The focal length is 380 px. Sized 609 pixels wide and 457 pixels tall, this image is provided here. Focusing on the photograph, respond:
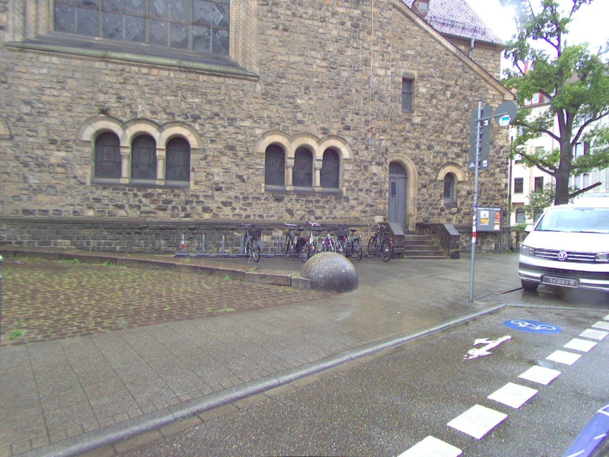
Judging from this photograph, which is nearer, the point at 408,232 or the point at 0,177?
the point at 0,177

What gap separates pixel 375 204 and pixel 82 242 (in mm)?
9715

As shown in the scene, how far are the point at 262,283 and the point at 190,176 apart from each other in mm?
5804

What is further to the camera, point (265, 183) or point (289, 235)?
point (265, 183)

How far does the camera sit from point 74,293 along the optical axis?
617 cm

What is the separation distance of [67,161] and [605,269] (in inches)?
531

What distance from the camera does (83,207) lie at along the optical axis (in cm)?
1137

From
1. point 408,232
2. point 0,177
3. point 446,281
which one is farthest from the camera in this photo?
point 408,232

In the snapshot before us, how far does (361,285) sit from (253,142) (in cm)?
670

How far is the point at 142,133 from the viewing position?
39.8 feet

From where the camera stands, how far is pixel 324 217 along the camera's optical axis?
44.1 feet

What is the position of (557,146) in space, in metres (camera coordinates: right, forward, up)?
(25.32, 37.55, 7.87)

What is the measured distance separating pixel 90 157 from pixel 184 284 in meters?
6.47

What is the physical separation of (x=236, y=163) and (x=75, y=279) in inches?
256

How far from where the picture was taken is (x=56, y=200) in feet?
36.7

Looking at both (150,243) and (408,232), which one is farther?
(408,232)

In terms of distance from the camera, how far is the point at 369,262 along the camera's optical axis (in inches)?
459

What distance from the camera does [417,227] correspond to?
15575 mm

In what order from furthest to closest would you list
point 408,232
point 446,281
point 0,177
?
point 408,232
point 0,177
point 446,281

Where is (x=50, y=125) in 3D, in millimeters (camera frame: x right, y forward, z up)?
(-7451, 11085, 2894)

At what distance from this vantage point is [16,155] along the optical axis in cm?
1088

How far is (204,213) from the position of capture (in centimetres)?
1235

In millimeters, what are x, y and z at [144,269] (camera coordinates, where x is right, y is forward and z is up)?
(-3620, 8611, -882)
